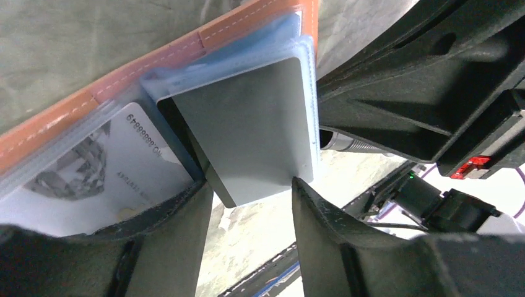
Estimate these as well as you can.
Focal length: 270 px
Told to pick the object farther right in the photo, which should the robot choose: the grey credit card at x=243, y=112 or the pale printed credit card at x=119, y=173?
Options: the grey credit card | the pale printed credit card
the grey credit card
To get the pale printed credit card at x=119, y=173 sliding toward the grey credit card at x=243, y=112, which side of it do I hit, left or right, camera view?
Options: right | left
left
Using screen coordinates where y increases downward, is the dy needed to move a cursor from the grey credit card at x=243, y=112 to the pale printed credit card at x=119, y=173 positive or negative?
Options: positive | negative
positive
